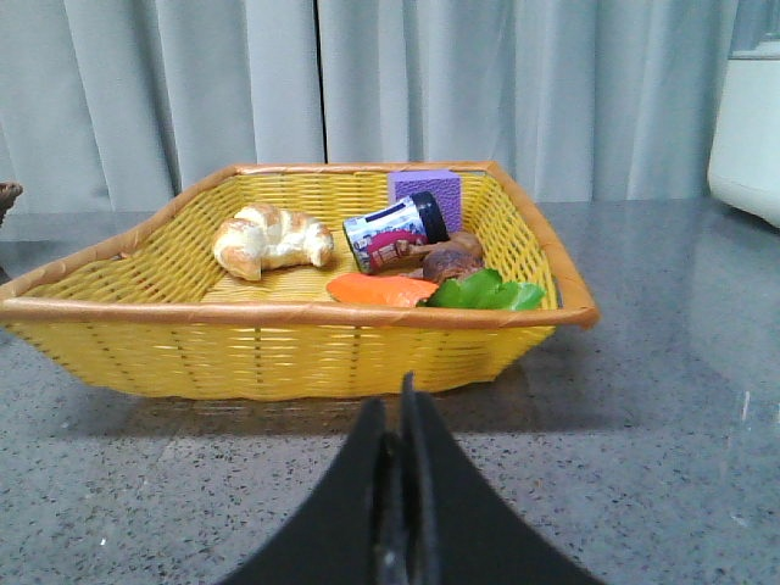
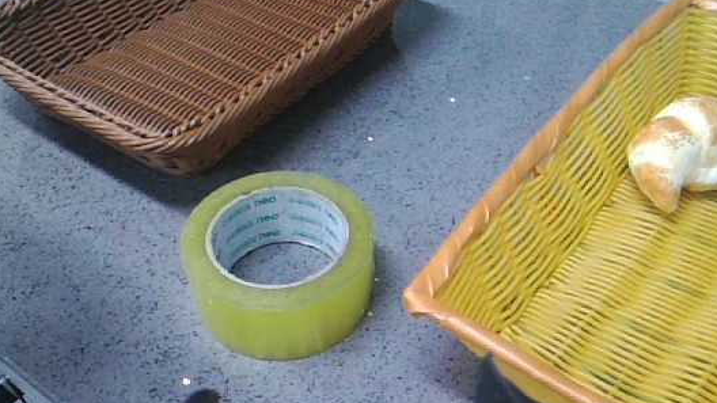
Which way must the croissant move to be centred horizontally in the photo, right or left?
left
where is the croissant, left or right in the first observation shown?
left
